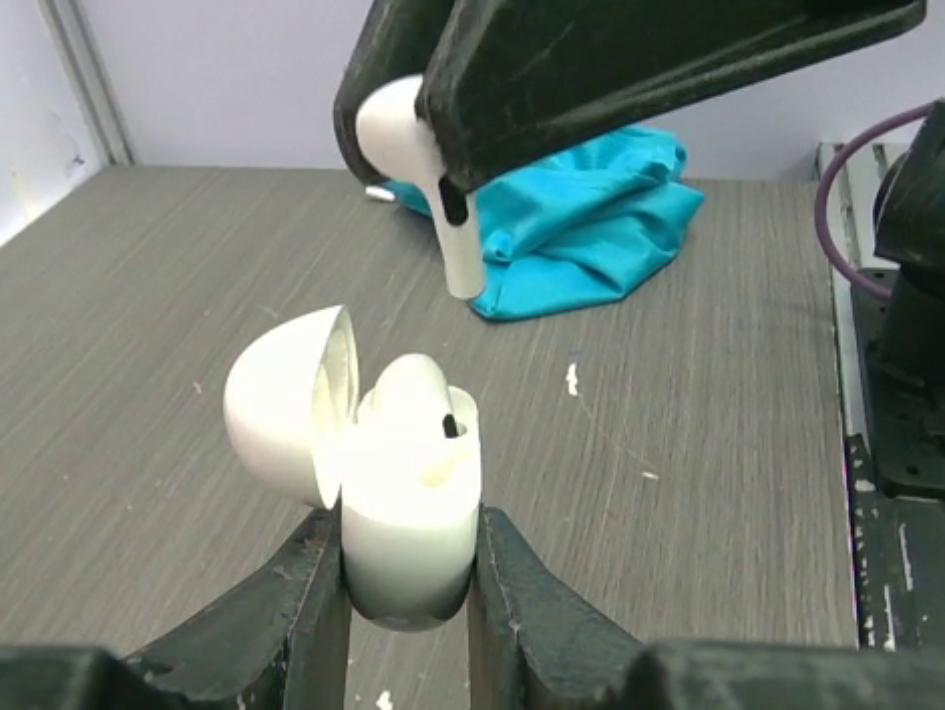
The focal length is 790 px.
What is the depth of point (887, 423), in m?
0.413
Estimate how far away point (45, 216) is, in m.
0.775
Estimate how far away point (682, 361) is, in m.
0.486
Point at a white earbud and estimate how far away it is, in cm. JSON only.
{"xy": [399, 143], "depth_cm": 10.1}
